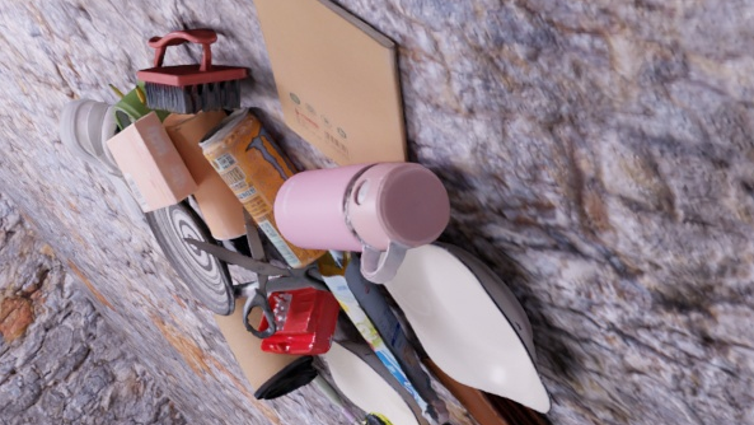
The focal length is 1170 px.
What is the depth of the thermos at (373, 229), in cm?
86.8
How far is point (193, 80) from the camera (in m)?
0.989
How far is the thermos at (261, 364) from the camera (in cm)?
153.2
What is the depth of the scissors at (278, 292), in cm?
112.8
